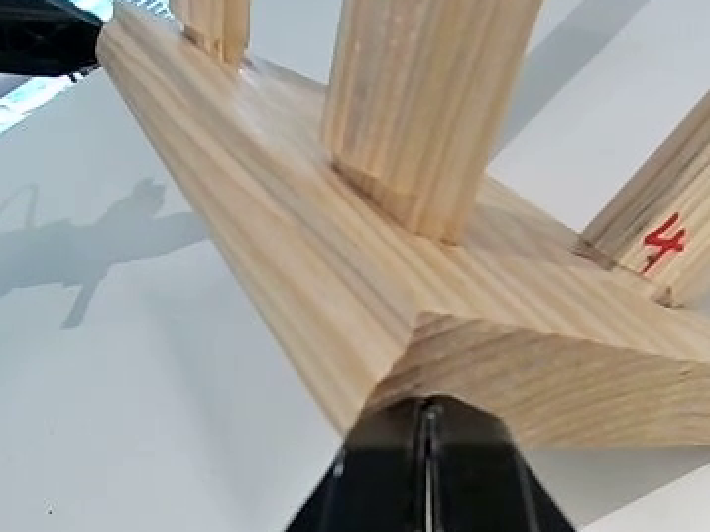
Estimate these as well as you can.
Estimate how far from the lens the spot at pixel [649, 282] is.
Answer:
16.7 centimeters.
Estimate how far from the lens the spot at pixel [467, 36] is.
Answer:
10.8 centimeters.
Estimate how far from the lens the spot at pixel [649, 495] is.
Answer:
15.6 centimeters.
Estimate how far from the lens the spot at pixel [562, 330] is.
Answer:
10.9 centimeters.
Estimate how far from the lens the spot at pixel [209, 302] is.
Answer:
31.3 centimeters.
Estimate how far from the lens the spot at pixel [437, 94] is.
Answer:
11.3 centimeters.
